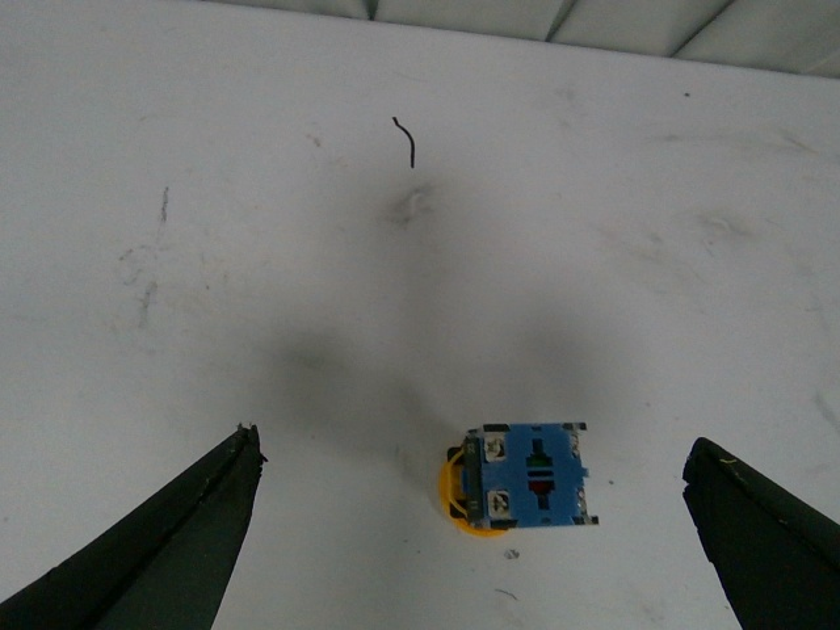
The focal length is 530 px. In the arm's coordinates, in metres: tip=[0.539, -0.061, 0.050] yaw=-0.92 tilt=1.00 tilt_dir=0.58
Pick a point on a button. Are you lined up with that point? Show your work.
Button: pixel (525, 475)
Spot straight below the gripper: (399, 511)
Error right in the image ~ 0.028 m
Error up in the image ~ 0.002 m
Image right, in the arm's axes = (cos(yaw), sin(yaw)) = (cos(-0.92), sin(-0.92)) = (0.606, -0.796)
Image up, in the arm's axes = (-sin(yaw), cos(yaw)) = (0.796, 0.606)
Move = error right * image right + error up * image up = 0.028 * (0.606, -0.796) + 0.002 * (0.796, 0.606) = (0.019, -0.021) m
New position = tip + move = (0.539, -0.061) + (0.019, -0.021) = (0.558, -0.082) m
Length of the move = sqrt(0.019**2 + (-0.021)**2) = 0.028 m
Lined up (within 0.02 m)? 0.028 >= 0.02, so no
